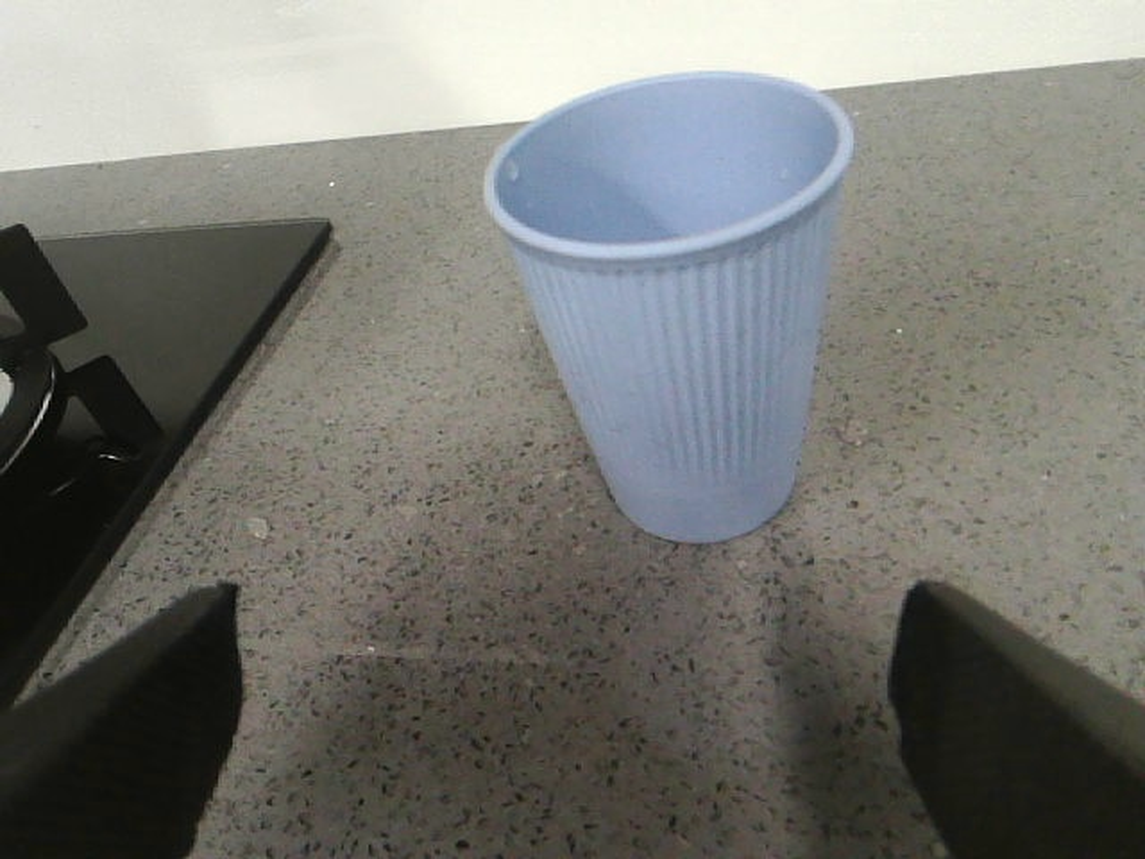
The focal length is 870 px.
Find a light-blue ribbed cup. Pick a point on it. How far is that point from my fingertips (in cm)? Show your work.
Where the fingertips would meet: at (584, 648), depth ≈ 11.7 cm
Light-blue ribbed cup: at (666, 206), depth ≈ 24.2 cm
Forward = object depth − fingertip depth = 24.2 − 11.7 = 12.5 cm
Right of the fingertips ≈ 2.3 cm
Down from the fingertips ≈ -8.8 cm
Total distance = √(forward² + right² + down²) = √(12.5² + 2.3² + (-8.8)²) = 15.5 cm
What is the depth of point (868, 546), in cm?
23.8
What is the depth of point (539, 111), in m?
0.483
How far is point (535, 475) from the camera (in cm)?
28.0
